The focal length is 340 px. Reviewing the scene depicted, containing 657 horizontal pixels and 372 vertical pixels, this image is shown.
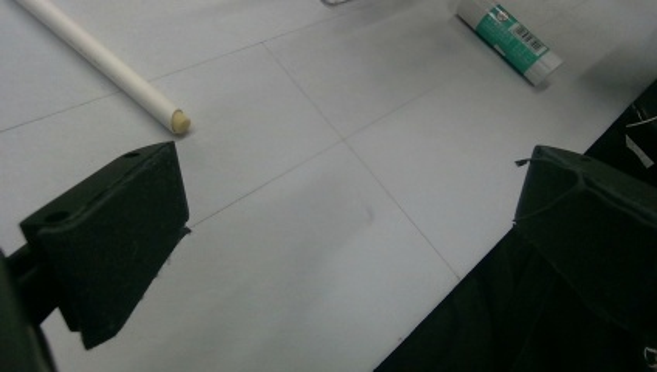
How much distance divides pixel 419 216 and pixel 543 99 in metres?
0.171

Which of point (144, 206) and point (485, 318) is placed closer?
point (144, 206)

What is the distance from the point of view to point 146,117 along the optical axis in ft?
0.621

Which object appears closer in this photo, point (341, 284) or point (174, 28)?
point (341, 284)

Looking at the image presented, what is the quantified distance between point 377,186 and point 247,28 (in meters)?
0.145

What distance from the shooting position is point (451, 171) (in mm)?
223

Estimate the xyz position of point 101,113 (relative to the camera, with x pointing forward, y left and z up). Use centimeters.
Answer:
(18.3, 12.5, 4.0)

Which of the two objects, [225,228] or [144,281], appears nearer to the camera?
[144,281]

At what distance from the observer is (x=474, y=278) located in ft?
0.634

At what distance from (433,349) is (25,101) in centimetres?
24.9

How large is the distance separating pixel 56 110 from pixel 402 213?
19.9 cm

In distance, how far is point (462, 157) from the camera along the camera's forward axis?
0.230 m

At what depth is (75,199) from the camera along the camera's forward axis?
0.200ft

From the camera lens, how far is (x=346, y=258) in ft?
0.592

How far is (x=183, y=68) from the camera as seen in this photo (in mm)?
209

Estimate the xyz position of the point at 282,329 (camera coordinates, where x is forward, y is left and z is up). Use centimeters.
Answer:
(15.8, 2.2, -6.7)

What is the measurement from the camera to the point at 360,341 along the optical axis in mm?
164
